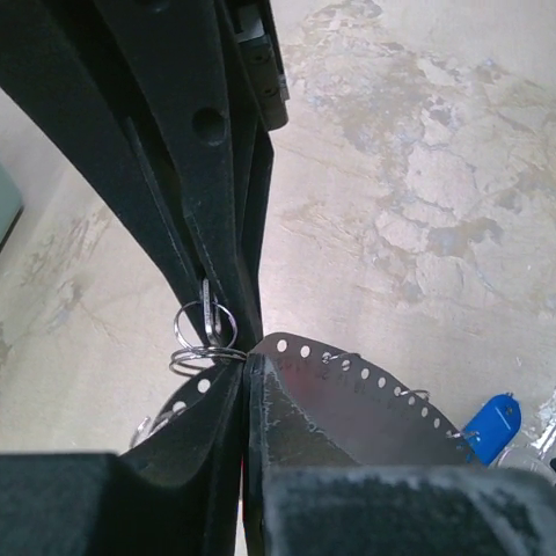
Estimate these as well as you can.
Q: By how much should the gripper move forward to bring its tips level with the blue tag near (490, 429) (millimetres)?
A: 29 millimetres
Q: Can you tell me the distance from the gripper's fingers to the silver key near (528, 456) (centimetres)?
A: 17.3 centimetres
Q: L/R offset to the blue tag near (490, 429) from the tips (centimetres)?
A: Right: 11.4 centimetres
